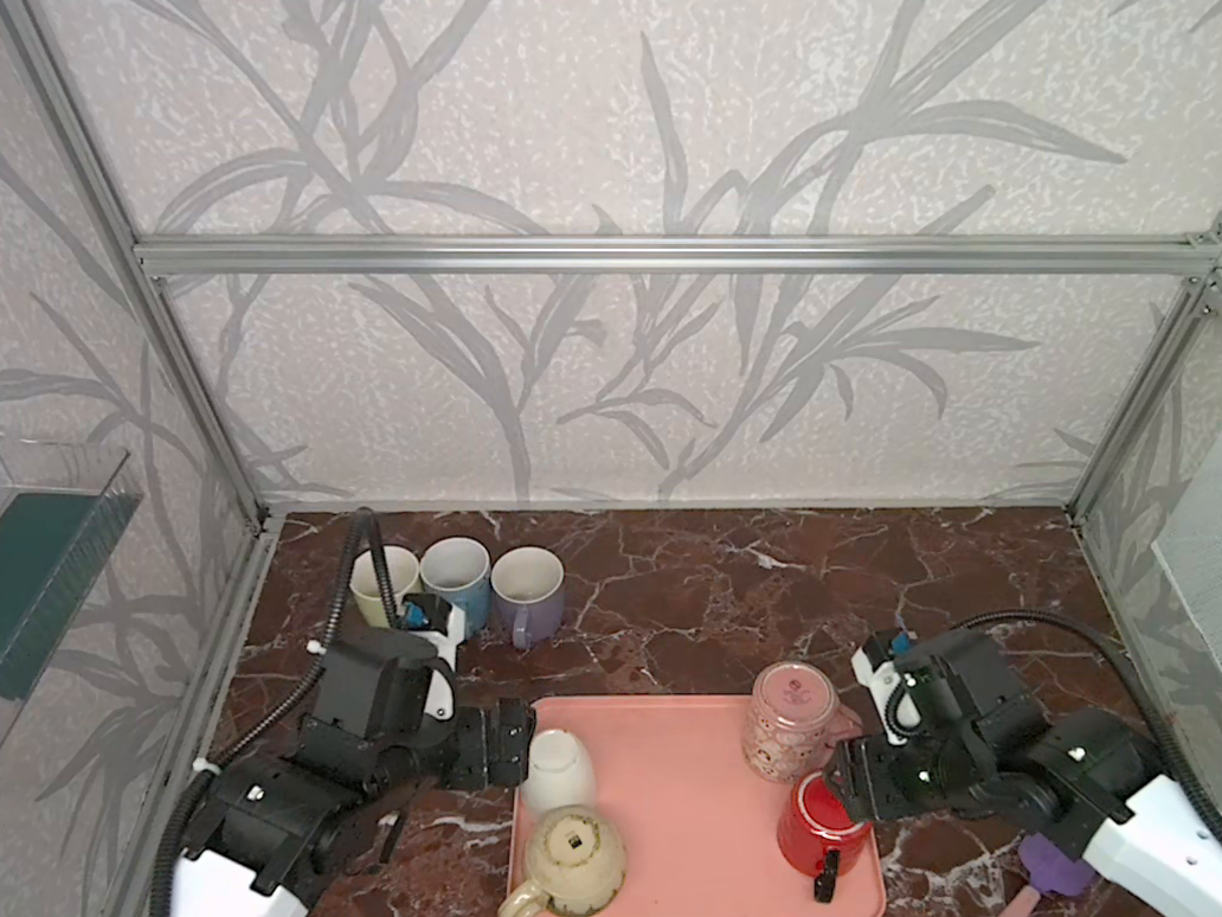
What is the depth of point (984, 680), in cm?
58.1
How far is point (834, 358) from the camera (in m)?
1.10
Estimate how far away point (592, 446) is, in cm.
120.6
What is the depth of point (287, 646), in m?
1.09
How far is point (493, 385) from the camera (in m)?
1.13
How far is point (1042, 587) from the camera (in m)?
1.16
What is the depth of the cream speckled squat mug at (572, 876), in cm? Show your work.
Actual size ≈ 9.4 cm
Edges: (526, 859), (618, 893)
Size in the image = √((618 - 526)² + (893 - 859)²) = 98 px
Focal length ≈ 870 px
Depth = focal length × actual size / size in the image = 870 × 9.4 / 98 = 83.4 cm
